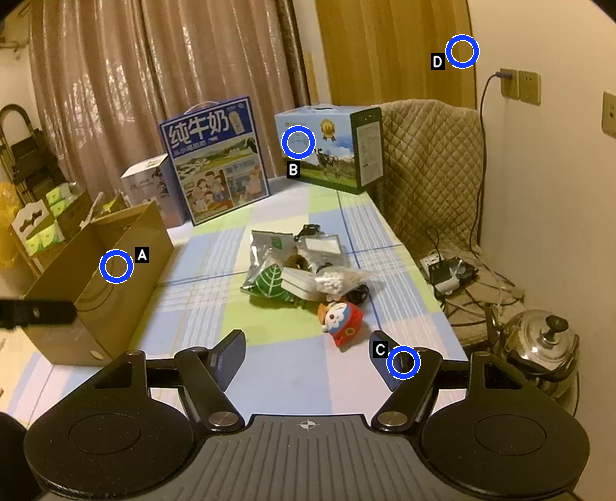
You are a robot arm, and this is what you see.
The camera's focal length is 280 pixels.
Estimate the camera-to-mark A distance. 39.2 cm
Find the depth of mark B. 71.7 cm
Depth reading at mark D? 62.1 cm
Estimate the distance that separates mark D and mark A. 106.9 cm
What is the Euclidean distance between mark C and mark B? 72.6 cm
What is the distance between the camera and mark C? 8.9 cm
